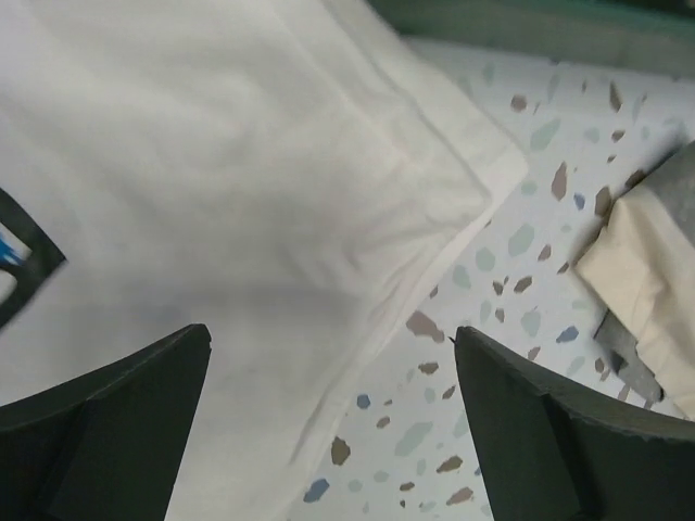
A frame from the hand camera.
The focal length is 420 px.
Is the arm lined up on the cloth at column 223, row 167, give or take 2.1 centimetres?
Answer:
No.
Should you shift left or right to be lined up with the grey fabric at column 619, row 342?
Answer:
The grey fabric at column 619, row 342? right.
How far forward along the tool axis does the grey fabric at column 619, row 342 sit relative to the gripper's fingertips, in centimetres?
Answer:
I'd say 6 centimetres.
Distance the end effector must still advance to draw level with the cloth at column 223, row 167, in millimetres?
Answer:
Looks like 62 millimetres.
